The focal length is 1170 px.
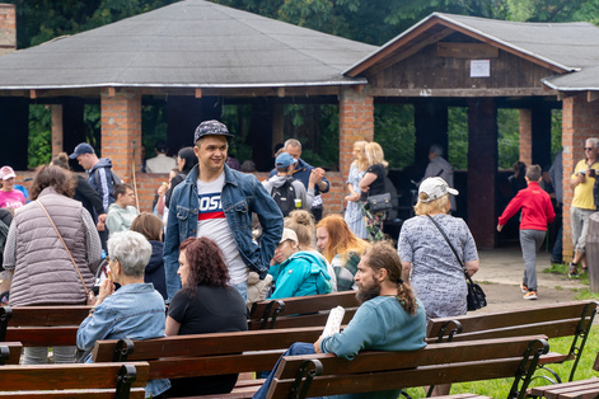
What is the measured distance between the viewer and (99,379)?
16.1ft

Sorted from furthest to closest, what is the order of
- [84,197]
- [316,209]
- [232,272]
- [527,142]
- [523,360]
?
1. [527,142]
2. [316,209]
3. [84,197]
4. [232,272]
5. [523,360]

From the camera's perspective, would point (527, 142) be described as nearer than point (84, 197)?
No

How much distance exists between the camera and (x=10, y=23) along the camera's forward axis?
24534 millimetres

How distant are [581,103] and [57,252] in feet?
33.7

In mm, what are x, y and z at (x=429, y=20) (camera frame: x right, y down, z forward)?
(1837, -2531, 16566)

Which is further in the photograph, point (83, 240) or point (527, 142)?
point (527, 142)

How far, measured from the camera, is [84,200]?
36.2 feet

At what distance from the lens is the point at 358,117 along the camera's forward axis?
58.4 feet

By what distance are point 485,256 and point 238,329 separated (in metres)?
12.5

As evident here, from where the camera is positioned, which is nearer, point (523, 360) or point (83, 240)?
point (523, 360)

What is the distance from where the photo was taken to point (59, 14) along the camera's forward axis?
98.6 ft

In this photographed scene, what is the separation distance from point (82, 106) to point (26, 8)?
6.59m

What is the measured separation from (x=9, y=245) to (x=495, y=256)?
12103 millimetres

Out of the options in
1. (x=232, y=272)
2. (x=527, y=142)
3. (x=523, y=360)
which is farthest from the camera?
(x=527, y=142)

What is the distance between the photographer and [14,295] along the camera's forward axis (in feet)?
24.1

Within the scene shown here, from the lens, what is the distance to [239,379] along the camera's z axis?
7.58m

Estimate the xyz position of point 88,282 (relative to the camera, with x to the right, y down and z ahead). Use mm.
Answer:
(-1372, 541, 7616)

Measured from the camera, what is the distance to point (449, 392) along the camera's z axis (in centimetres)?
739

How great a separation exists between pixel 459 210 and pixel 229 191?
14.5 m

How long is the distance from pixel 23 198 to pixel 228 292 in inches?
245

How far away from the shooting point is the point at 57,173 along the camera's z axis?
24.8ft

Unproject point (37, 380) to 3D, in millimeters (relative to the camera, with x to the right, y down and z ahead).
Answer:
(-1069, 738, 4795)
